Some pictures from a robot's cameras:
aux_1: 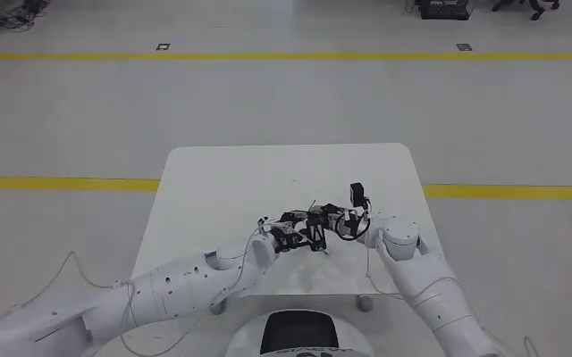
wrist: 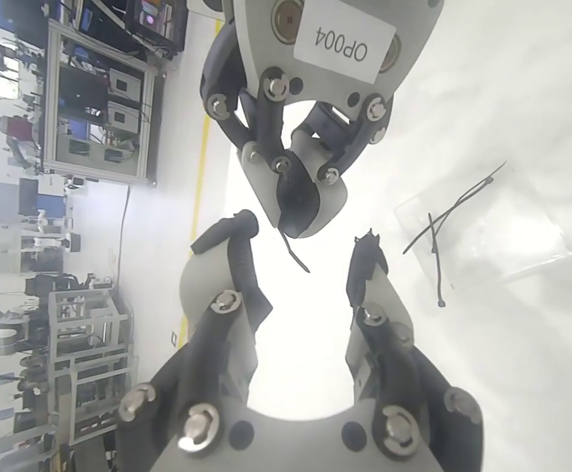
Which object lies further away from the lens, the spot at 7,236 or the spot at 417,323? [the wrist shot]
spot at 7,236
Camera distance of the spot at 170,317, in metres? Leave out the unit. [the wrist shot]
2.590
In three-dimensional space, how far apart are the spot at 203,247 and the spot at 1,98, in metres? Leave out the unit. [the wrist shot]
4.004
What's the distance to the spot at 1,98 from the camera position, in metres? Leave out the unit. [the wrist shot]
2.772
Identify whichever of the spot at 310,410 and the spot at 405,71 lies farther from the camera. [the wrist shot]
spot at 310,410
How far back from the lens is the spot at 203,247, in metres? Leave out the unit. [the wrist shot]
0.116
